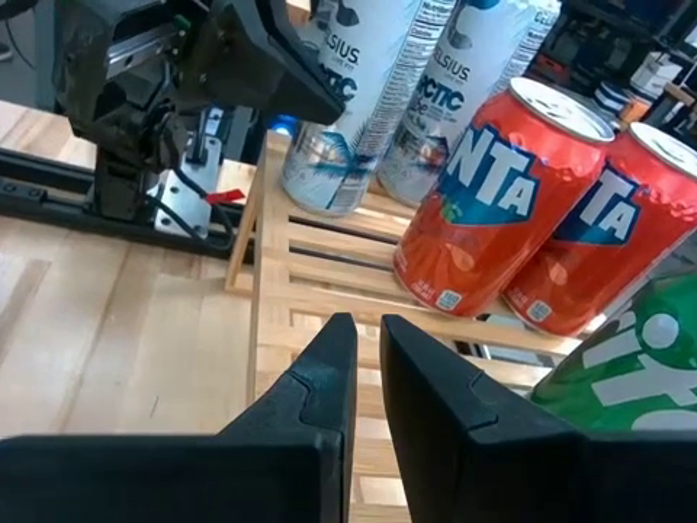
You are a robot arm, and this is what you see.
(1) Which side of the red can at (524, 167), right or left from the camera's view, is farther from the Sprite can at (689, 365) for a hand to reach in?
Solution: left
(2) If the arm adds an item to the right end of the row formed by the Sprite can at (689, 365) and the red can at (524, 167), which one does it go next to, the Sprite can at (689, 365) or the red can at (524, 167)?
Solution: the Sprite can
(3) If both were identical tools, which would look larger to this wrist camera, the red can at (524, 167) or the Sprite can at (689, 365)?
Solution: the Sprite can
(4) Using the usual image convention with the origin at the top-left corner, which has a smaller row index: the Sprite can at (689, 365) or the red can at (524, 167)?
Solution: the red can
